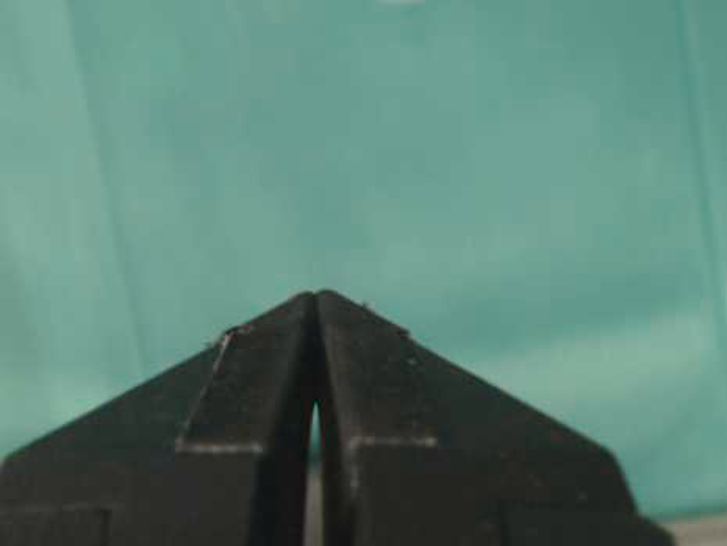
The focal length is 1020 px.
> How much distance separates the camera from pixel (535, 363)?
Approx. 42.4 cm
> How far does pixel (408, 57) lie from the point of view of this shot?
Approx. 40.9 cm
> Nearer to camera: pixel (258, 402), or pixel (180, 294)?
Pixel (258, 402)
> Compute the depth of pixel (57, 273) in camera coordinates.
Approx. 42.1 cm
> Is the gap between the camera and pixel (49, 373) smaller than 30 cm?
No
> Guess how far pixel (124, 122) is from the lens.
Approx. 41.3 cm
